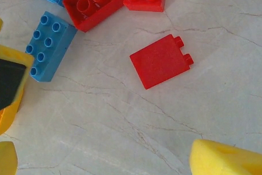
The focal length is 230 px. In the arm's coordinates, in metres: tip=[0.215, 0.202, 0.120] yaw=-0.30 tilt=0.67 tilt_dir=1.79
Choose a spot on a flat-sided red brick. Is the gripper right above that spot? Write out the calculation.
Flat-sided red brick: at (160, 60)
Where the gripper would land: (148, 120)
Error right in the image ≈ 0.014 m
Error up in the image ≈ 0.049 m
Image right, in the arm's axes = (cos(yaw), sin(yaw)) = (cos(-0.30), sin(-0.30)) = (0.955, -0.296)
Image up, in the arm's axes = (-sin(yaw), cos(yaw)) = (0.296, 0.955)
Move = error right × image right + error up × image up = 0.014 × (0.955, -0.296) + 0.049 × (0.296, 0.955) = (0.028, 0.043) m
New position = tip + move = (0.215, 0.202) + (0.028, 0.043) = (0.243, 0.245) m
Length of the move = √(0.028² + 0.043²) = 0.051 m
Lined up (within 0.02 m)? 0.051 ≥ 0.02, so no
